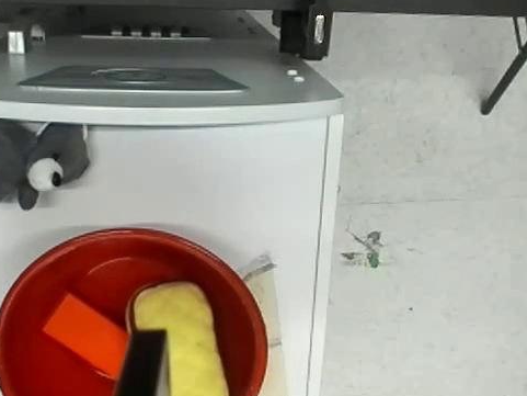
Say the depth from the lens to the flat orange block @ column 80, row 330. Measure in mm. 487
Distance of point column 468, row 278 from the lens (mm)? 1425
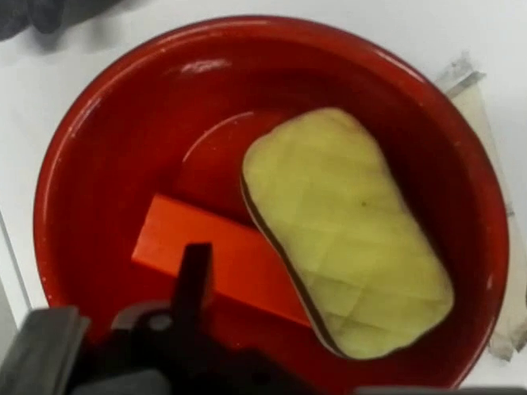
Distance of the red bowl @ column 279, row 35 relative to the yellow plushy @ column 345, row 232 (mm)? 65
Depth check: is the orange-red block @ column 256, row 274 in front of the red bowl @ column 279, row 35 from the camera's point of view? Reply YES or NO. NO
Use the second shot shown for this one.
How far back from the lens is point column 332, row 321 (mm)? 188
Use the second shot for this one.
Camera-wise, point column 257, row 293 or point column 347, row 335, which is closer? point column 347, row 335
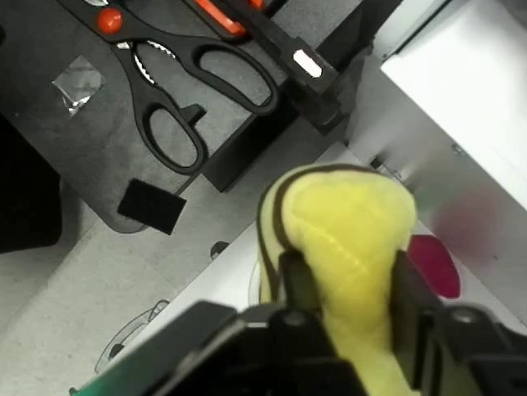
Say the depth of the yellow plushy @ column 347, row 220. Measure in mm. 162
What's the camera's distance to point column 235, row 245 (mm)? 649
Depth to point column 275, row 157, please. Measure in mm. 1055
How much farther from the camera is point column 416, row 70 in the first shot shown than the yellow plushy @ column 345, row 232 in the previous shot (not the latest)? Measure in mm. 1118
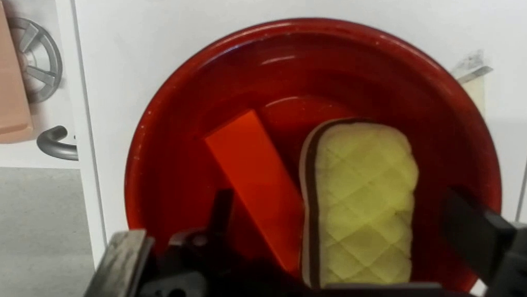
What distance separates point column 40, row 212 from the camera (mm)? 1215
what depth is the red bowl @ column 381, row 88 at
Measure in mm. 174
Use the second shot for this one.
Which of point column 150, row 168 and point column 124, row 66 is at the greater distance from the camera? point column 150, row 168
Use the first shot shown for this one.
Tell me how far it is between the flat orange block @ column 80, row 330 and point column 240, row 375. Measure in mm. 102
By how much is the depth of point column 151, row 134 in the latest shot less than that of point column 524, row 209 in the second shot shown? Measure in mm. 54
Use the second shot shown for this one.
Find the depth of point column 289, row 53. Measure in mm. 189
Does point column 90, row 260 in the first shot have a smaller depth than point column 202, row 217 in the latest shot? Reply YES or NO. NO
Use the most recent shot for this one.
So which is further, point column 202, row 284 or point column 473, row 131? point column 473, row 131
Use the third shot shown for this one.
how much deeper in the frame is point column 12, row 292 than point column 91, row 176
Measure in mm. 720
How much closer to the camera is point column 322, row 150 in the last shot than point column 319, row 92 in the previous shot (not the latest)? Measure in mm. 176
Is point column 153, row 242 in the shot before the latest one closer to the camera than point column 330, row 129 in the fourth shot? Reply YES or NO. NO
